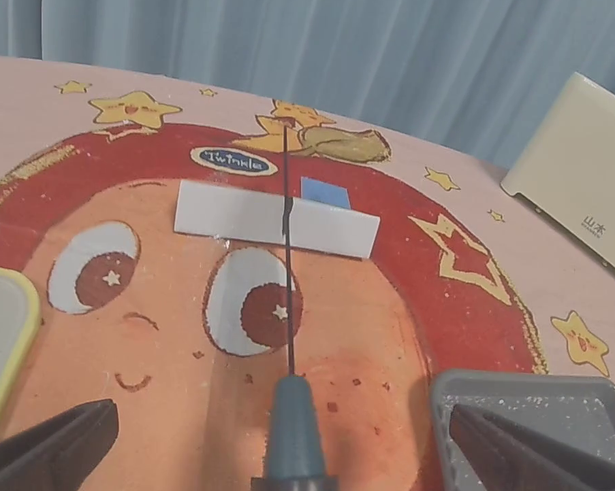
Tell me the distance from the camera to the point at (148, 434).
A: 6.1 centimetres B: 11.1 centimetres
B

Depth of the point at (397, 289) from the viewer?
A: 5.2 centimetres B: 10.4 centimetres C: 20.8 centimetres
C

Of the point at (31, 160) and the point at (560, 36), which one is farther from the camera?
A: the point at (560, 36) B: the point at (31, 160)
A

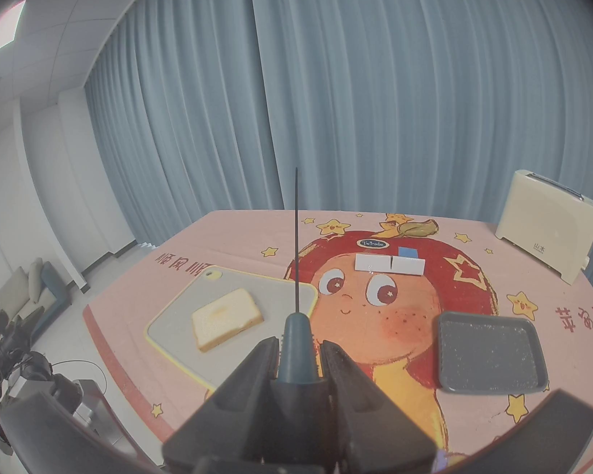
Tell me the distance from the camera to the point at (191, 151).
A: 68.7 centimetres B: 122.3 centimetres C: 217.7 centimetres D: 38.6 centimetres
B

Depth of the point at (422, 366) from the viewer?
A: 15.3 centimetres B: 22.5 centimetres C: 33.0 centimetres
A

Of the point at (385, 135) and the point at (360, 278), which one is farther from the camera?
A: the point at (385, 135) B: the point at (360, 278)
A

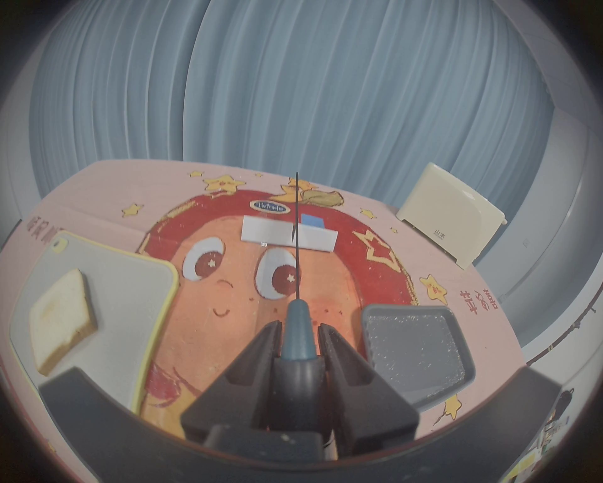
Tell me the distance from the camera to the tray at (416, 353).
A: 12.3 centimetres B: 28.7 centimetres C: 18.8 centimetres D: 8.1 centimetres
A

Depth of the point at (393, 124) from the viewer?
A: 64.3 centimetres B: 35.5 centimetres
A

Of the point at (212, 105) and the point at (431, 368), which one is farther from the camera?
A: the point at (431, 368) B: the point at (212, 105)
B

